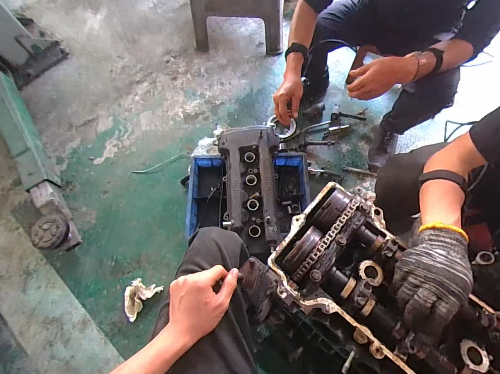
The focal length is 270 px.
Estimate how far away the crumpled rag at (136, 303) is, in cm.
88.4
